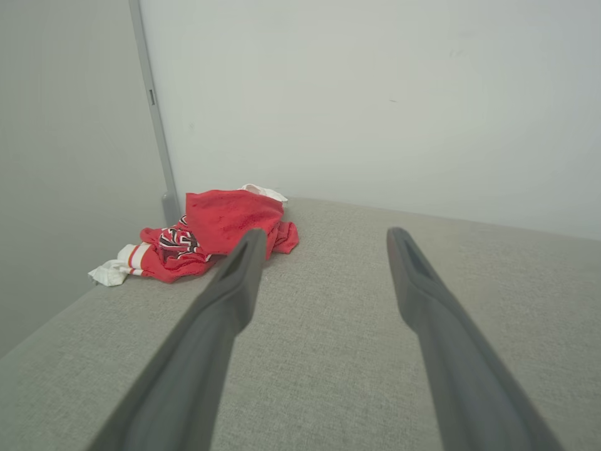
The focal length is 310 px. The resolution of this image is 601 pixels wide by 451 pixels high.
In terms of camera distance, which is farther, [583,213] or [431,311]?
[583,213]

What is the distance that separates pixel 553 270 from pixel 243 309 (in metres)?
0.40

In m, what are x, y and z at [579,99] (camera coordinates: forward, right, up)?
(0.473, 0.499, 0.227)

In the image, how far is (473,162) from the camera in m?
0.59

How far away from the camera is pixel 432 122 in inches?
23.28

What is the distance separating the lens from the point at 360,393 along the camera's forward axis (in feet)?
0.74

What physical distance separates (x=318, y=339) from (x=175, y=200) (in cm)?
82.0

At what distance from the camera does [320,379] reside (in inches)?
9.36

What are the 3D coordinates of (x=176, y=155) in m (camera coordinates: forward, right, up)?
(0.901, -0.350, 0.201)

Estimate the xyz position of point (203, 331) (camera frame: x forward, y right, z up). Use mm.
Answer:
(72, -22, -24)

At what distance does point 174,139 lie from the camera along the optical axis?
0.88m

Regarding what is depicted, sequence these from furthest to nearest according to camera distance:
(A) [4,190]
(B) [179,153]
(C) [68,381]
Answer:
1. (B) [179,153]
2. (A) [4,190]
3. (C) [68,381]

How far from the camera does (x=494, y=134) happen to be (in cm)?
55.4

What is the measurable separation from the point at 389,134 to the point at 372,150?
0.163ft

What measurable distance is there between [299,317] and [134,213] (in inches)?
28.05

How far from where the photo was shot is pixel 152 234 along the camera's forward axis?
44.0 cm

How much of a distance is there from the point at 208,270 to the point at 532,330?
1.123 ft

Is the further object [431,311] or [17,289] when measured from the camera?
[17,289]

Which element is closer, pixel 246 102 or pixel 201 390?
pixel 201 390

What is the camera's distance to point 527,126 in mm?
524

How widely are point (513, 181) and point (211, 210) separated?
586 mm

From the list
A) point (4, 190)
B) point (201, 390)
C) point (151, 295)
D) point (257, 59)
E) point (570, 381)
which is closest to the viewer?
point (201, 390)

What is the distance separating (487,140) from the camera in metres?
0.56
